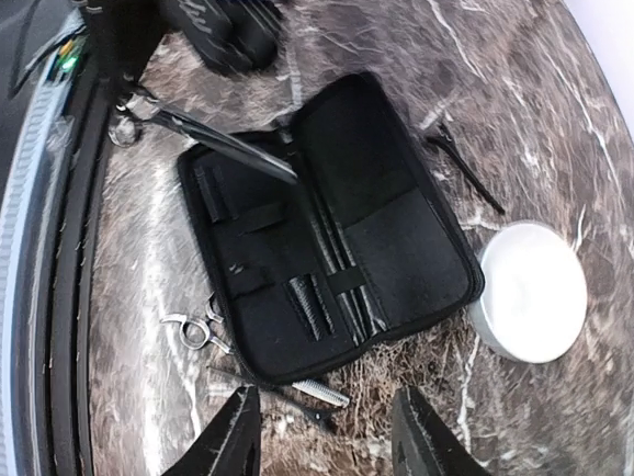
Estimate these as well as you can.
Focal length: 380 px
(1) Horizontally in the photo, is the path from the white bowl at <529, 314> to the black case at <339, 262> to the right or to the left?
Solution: left
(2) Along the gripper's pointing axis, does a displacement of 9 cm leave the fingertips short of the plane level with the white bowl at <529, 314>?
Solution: yep
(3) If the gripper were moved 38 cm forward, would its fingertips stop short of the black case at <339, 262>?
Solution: nope
